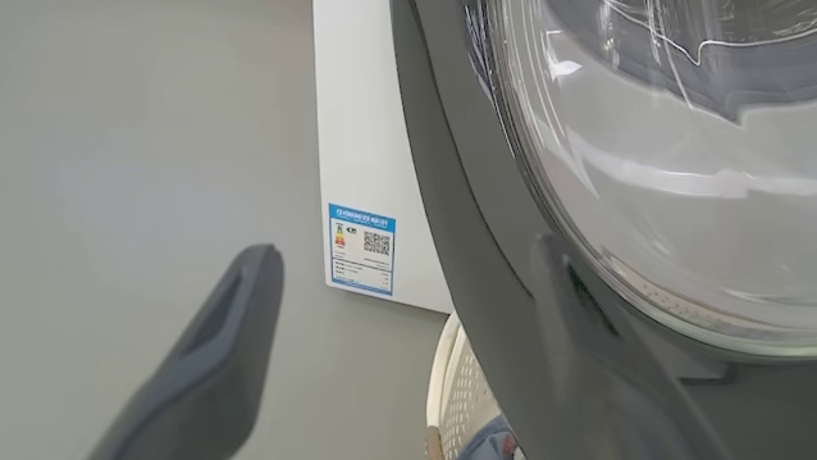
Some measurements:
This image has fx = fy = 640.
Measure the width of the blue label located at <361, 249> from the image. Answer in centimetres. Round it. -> 6 centimetres
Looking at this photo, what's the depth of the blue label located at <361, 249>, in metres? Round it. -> 0.58 metres
